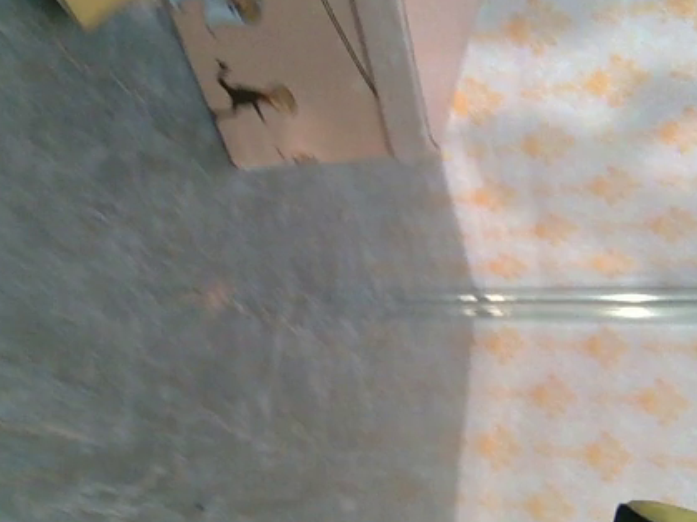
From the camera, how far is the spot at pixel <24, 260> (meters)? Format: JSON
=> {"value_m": 0.171}
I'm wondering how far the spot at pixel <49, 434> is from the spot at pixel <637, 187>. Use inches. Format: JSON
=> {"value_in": 26.5}
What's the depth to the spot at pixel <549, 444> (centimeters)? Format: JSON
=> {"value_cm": 80.4}
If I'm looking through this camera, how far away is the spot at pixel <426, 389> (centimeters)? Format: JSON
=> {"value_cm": 60.6}
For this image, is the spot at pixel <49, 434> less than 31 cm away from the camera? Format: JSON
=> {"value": true}
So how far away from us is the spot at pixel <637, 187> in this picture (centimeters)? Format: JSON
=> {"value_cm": 71.2}
